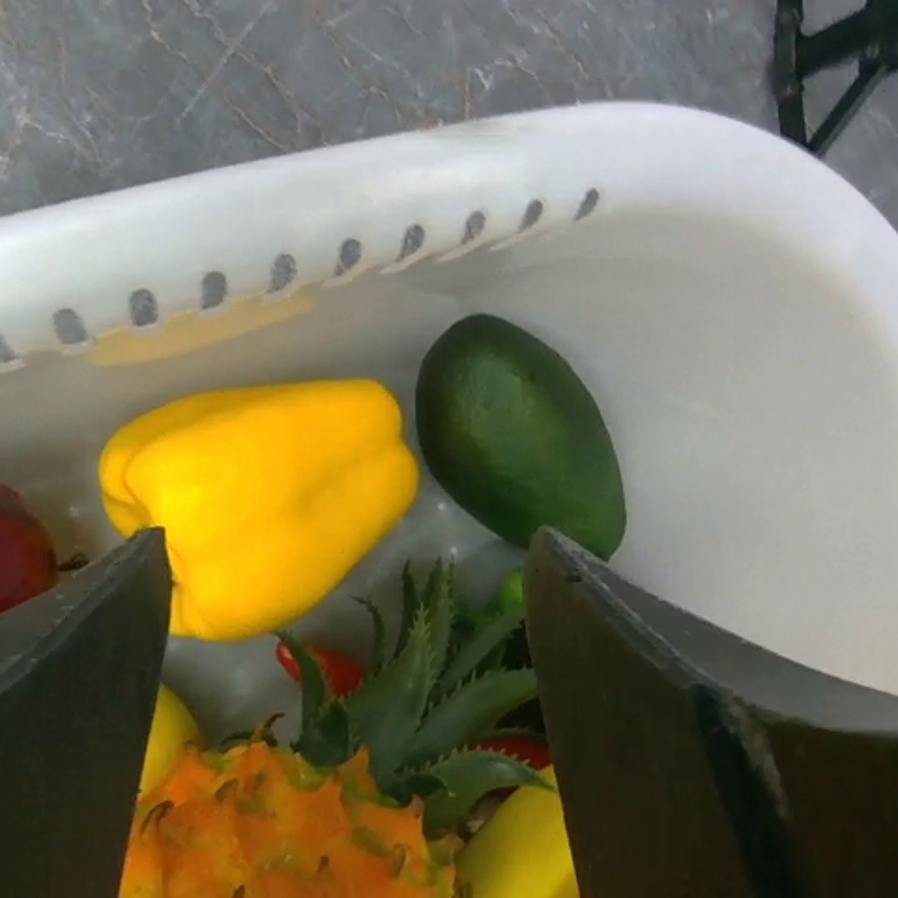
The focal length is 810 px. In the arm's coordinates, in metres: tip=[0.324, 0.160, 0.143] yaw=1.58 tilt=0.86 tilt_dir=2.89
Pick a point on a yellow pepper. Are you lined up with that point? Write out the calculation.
Yellow pepper: pixel (268, 472)
Spot straight below the gripper: (272, 497)
Gap right in the image ≈ -0.001 m
Gap up in the image ≈ 0.007 m
Image right, in the arm's axes = (cos(yaw), sin(yaw)) = (cos(1.58), sin(1.58)) = (-0.009, 1.000)
Image up, in the arm's axes = (-sin(yaw), cos(yaw)) = (-1.000, -0.009)
Move = gap right × image right + gap up × image up = -0.001 × (-0.009, 1.000) + 0.007 × (-1.000, -0.009) = (-0.007, -0.001) m
New position = tip + move = (0.324, 0.160) + (-0.007, -0.001) = (0.317, 0.159) m
Length of the move = √((-0.007)² + (-0.001)²) = 0.007 m
Lined up (within 0.02 m)? 0.007 < 0.02, so yes
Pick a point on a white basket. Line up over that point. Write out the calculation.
White basket: pixel (625, 223)
Spot straight below the gripper: (272, 497)
Gap right in the image ≈ 0.057 m
Gap up in the image ≈ 0.060 m
Image right, in the arm's axes = (cos(yaw), sin(yaw)) = (cos(1.58), sin(1.58)) = (-0.009, 1.000)
Image up, in the arm's axes = (-sin(yaw), cos(yaw)) = (-1.000, -0.009)
Move = gap right × image right + gap up × image up = 0.057 × (-0.009, 1.000) + 0.060 × (-1.000, -0.009) = (-0.061, 0.056) m
New position = tip + move = (0.324, 0.160) + (-0.061, 0.056) = (0.263, 0.216) m
Length of the move = √((-0.061)² + 0.056²) = 0.083 m
Already lined up (within 0.02 m)? 0.083 ≥ 0.02, so no
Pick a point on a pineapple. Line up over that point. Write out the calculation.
Pineapple: pixel (317, 818)
Spot straight below the gripper: (272, 497)
Gap right in the image ≈ 0.000 m
Gap up in the image ≈ -0.064 m
Image right, in the arm's axes = (cos(yaw), sin(yaw)) = (cos(1.58), sin(1.58)) = (-0.009, 1.000)
Image up, in the arm's axes = (-sin(yaw), cos(yaw)) = (-1.000, -0.009)
Move = gap right × image right + gap up × image up = 0.000 × (-0.009, 1.000) + (-0.064) × (-1.000, -0.009) = (0.064, 0.001) m
New position = tip + move = (0.324, 0.160) + (0.064, 0.001) = (0.388, 0.161) m
Length of the move = √(0.064² + 0.001²) = 0.064 m
Already lined up (within 0.02 m)? 0.064 ≥ 0.02, so no
